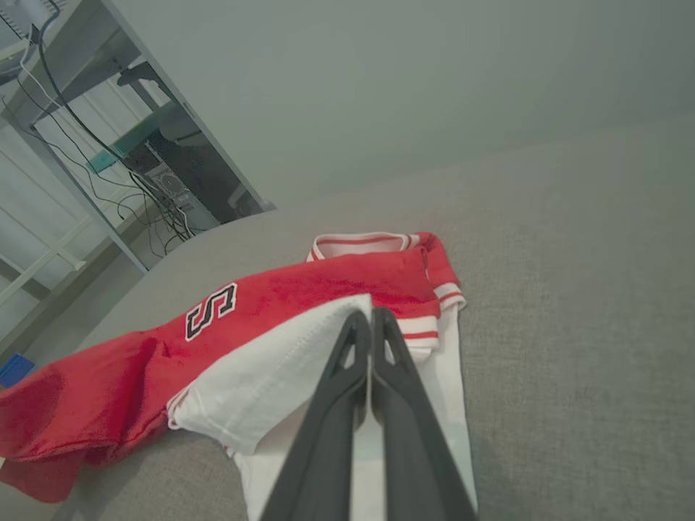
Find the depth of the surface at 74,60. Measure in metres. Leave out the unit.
0.800
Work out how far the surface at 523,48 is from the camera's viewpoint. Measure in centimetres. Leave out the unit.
44.3
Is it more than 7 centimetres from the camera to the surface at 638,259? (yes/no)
Yes
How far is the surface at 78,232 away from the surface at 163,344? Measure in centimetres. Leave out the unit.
166.0
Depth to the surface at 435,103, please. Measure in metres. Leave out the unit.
0.543
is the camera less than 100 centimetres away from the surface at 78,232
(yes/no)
No
